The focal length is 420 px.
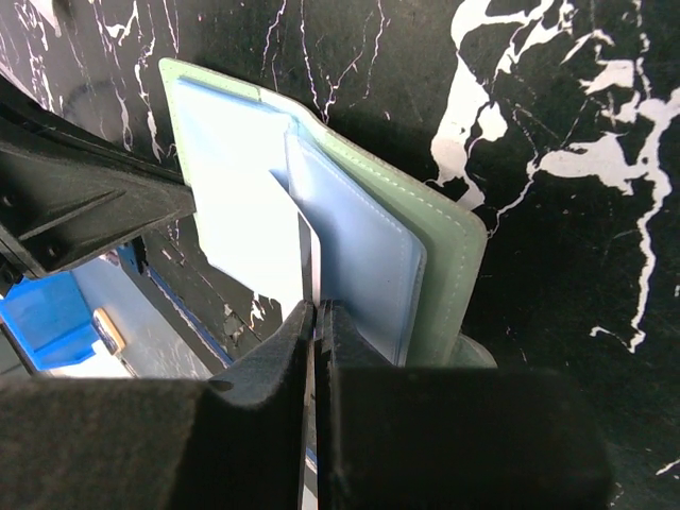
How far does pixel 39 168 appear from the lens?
179 mm

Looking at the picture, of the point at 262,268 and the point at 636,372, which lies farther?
the point at 262,268

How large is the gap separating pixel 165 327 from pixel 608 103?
16.53 inches

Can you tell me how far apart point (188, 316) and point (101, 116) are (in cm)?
15.8

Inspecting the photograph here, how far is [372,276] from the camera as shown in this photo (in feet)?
0.446

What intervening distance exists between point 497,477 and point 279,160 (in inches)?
5.25

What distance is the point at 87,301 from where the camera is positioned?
0.718m

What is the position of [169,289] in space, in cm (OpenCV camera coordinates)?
(-14.3, 2.5, 34.7)

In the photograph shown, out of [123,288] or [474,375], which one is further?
[123,288]

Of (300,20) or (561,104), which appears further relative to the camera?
(300,20)

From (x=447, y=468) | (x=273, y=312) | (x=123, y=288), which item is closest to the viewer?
(x=447, y=468)

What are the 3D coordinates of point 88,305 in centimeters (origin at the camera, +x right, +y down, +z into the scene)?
(-44.6, 8.2, 73.4)

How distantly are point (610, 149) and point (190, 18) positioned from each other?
0.502ft

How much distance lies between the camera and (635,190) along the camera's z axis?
84 millimetres

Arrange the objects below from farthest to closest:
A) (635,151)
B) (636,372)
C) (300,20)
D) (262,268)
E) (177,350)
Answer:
(177,350) → (262,268) → (300,20) → (636,372) → (635,151)

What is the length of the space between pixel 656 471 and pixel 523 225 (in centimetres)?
7.5

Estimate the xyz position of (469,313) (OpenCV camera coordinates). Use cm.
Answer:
(4.0, 1.7, 13.0)

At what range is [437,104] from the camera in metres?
0.106

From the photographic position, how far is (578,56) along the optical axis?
0.081 m

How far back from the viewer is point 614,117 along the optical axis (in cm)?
8.1

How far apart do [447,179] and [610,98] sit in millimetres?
42

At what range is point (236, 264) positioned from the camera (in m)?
0.200

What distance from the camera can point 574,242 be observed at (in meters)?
0.098
